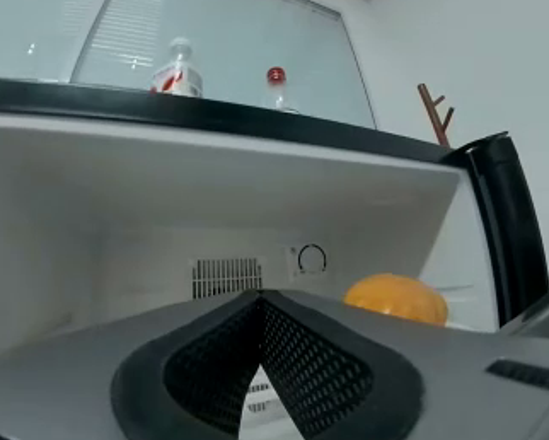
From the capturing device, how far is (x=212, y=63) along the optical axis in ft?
2.27

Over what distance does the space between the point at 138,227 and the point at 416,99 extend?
1.25 metres

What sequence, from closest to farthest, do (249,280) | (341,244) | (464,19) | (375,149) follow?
(375,149), (249,280), (341,244), (464,19)

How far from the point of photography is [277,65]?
0.80 m

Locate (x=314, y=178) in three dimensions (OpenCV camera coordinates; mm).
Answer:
(28, -28, 174)

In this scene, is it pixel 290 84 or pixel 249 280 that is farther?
pixel 290 84

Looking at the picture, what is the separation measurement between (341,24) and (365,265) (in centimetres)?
125.0

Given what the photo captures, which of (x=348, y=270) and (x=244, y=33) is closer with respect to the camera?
(x=348, y=270)

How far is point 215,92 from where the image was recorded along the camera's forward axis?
0.68 m

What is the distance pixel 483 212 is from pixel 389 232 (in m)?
0.11

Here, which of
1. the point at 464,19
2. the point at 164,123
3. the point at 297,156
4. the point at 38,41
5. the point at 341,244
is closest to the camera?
the point at 164,123

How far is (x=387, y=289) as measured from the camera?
0.18 metres

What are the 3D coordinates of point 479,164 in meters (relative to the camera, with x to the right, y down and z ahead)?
(0.198, -0.044, 0.208)

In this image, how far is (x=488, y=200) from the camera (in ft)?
0.67

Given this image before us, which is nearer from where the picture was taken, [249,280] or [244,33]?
[249,280]

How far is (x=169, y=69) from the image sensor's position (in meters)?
0.26

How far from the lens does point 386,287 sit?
0.18 metres

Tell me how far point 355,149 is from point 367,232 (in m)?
0.20

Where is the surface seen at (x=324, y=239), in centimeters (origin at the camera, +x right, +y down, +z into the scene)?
(7.3, 2.9, 37.6)

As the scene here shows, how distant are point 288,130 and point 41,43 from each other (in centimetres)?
87.3

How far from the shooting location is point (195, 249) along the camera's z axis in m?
0.30

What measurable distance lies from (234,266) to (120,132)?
0.776ft

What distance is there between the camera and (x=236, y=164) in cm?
14.0
